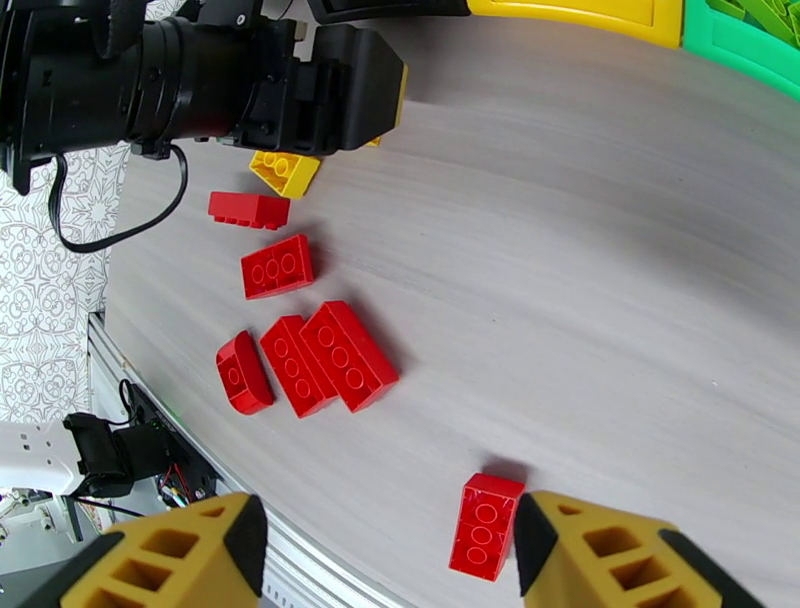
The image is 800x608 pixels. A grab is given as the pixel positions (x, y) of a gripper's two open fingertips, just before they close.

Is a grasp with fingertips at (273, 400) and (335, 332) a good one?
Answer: No

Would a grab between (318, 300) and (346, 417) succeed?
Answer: Yes

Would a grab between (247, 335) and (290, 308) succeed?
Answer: No

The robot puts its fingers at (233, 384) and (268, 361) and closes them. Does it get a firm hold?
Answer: Yes

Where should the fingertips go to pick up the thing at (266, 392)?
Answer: [[235, 325], [264, 422]]

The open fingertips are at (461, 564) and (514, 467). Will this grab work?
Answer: Yes

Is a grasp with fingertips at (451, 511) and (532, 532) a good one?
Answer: Yes

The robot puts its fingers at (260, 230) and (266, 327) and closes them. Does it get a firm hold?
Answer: No

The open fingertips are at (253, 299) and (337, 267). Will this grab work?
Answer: Yes

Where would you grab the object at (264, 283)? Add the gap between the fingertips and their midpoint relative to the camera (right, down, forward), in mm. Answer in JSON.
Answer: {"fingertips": [[270, 241], [274, 309]], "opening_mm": 51, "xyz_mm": [-93, -24, 305]}

